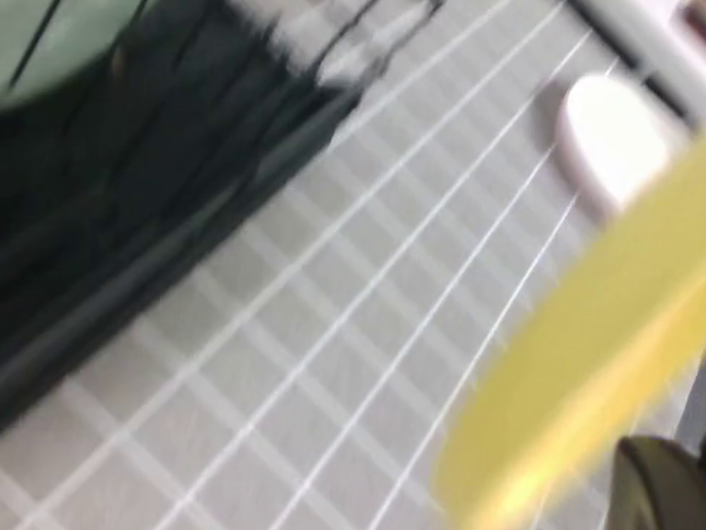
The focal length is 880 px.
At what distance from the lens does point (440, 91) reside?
0.647 meters

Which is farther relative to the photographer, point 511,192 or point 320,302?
point 511,192

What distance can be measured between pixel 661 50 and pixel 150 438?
2.254 ft

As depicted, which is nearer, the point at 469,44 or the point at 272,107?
the point at 272,107

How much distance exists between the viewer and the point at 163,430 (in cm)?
38.7

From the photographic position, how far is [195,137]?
0.467 m

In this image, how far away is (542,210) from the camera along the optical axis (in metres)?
0.645

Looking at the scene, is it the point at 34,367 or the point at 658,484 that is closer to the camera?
the point at 658,484

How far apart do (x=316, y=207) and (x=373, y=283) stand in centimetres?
5.5

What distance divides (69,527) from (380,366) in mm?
191

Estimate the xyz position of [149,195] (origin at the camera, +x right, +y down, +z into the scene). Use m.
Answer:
(-0.100, -0.034, 0.432)

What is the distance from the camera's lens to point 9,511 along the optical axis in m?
0.334

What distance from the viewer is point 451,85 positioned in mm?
660

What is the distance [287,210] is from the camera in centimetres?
49.7

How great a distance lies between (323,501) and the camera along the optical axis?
41.5 cm

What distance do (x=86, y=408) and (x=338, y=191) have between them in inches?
8.50

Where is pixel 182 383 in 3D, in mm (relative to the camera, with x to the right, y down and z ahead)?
(-79, 55, 404)

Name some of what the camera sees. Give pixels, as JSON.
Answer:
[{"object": "plate", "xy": [625, 310]}]
